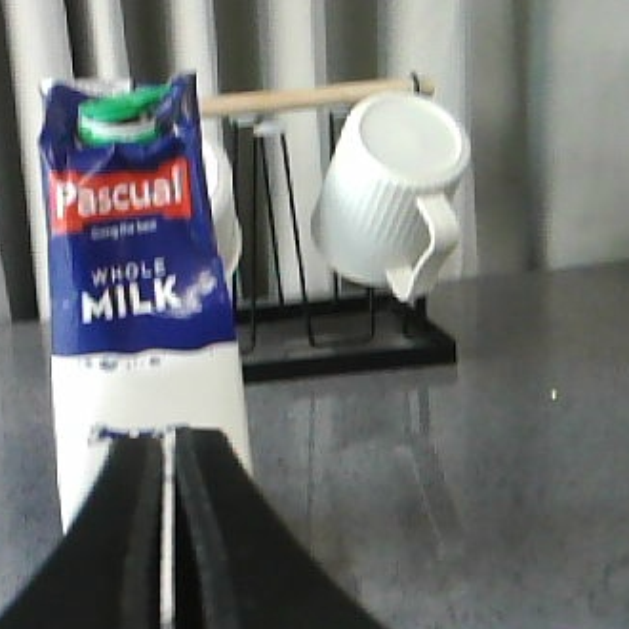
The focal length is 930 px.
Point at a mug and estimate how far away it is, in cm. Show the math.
Position in the image: (384, 223)
Opposite edges: (364, 282), (430, 101)
Span in the image = √((430 − 364)² + (282 − 101)²) = 193 px
True span ≈ 11.9 cm
Depth = focal length × true span / span in the image = 930 × 11.9 / 193 = 57.3 cm
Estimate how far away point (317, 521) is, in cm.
41.9
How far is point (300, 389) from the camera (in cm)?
57.4
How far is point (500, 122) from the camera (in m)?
0.79
